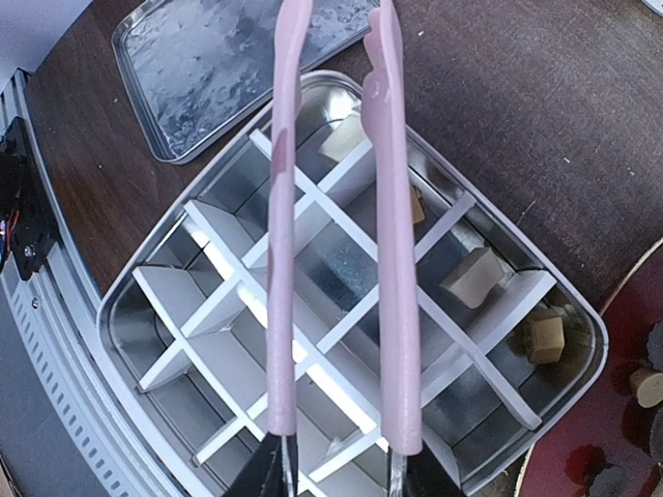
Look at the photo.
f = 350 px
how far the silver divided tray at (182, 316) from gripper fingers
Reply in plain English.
Something like 10.3 cm.

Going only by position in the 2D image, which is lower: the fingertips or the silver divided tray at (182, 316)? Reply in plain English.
In the 2D image, the fingertips appear lower than the silver divided tray at (182, 316).

